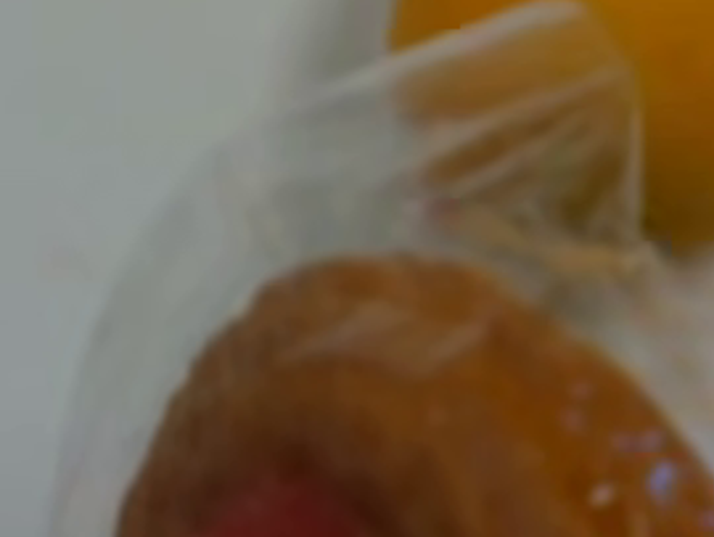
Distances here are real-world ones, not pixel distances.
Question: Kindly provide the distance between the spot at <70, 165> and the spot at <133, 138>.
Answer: 1.0 cm

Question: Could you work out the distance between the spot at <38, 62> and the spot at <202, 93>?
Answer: 2.5 cm

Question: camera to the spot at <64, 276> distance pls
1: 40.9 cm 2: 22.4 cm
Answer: 2

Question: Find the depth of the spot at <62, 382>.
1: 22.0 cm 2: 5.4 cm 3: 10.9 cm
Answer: 1

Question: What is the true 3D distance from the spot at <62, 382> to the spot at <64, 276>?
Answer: 1.5 cm

